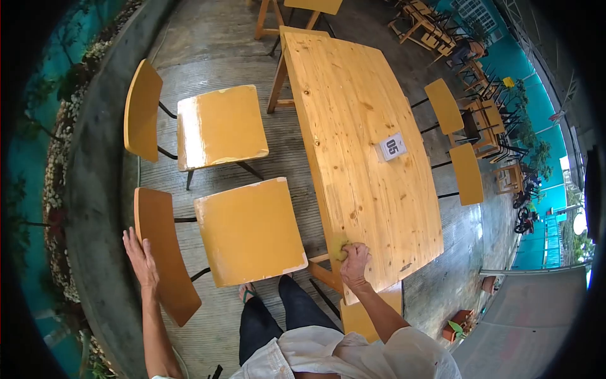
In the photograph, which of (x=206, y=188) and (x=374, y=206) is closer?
(x=374, y=206)

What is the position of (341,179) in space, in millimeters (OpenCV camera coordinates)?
(121, -49, 631)

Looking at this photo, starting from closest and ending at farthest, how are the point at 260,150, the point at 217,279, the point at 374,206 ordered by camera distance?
the point at 374,206, the point at 217,279, the point at 260,150

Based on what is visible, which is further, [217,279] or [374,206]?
[217,279]

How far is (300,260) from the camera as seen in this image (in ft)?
2.760

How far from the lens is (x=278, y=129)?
1.439m

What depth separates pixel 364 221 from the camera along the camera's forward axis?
2.085ft

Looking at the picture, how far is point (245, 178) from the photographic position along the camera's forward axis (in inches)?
47.96

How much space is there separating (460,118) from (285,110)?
1313mm

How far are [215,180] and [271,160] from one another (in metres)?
0.418

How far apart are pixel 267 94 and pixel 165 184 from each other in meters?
1.044

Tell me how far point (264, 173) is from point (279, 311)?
0.974 m

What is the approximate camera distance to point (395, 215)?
2.240 feet

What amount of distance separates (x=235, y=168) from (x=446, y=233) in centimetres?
230.7

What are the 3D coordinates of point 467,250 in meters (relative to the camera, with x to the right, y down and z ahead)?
(2.409, 0.836, 2.013)

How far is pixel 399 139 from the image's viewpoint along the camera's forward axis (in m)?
0.605

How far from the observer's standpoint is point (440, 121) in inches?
41.41

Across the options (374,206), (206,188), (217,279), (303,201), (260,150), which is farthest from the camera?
(303,201)

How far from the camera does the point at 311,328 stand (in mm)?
562

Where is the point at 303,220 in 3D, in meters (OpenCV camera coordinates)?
(-0.006, 0.189, 1.364)

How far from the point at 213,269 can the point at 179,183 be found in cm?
72.0

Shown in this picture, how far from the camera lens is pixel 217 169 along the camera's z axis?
1226mm
